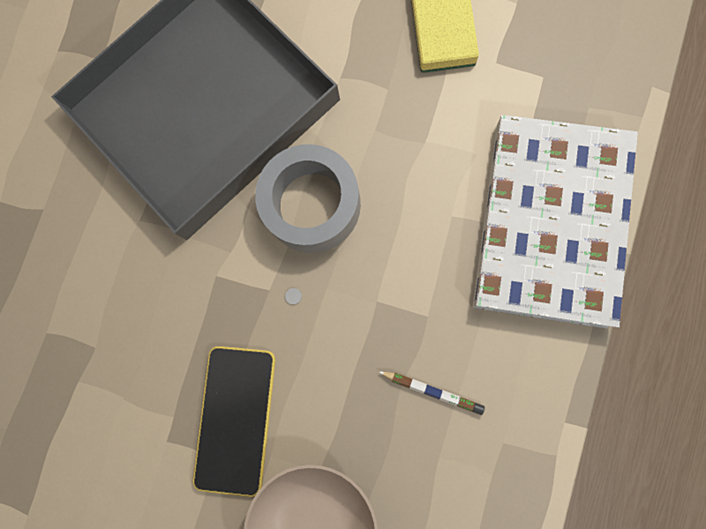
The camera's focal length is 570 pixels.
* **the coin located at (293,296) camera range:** 650 mm
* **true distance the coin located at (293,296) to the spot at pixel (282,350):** 62 mm
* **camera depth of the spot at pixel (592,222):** 611 mm
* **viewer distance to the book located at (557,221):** 614 mm
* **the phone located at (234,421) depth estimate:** 627 mm
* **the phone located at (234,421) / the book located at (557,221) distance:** 413 mm
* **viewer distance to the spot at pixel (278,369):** 641 mm
